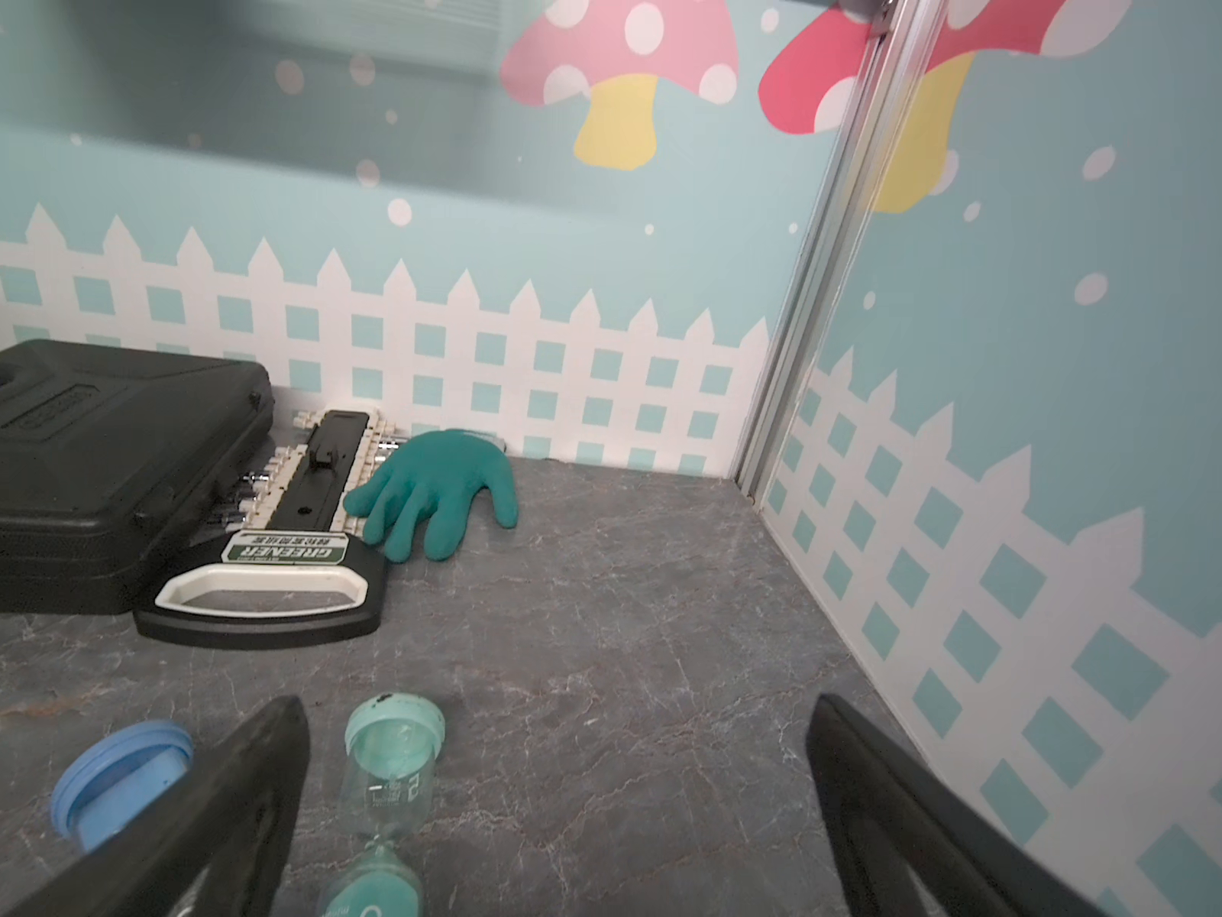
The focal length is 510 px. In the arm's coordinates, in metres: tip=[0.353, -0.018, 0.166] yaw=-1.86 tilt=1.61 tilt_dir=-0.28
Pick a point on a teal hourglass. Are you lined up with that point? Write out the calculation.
Teal hourglass: at (386, 762)
Spot straight below the gripper: below the image
Gap right in the image ~ -0.058 m
Gap up in the image ~ 0.084 m
Image right, in the arm's axes = (cos(yaw), sin(yaw)) = (cos(-1.86), sin(-1.86)) = (-0.285, -0.958)
Image up, in the arm's axes = (-sin(yaw), cos(yaw)) = (0.958, -0.285)
Move = gap right * image right + gap up * image up = -0.058 * (-0.285, -0.958) + 0.084 * (0.958, -0.285) = (0.097, 0.032) m
New position = tip + move = (0.353, -0.018) + (0.097, 0.032) = (0.450, 0.014) m
Length of the move = sqrt(0.097**2 + 0.032**2) = 0.102 m
Lined up (within 0.02 m)? 0.102 >= 0.02, so no
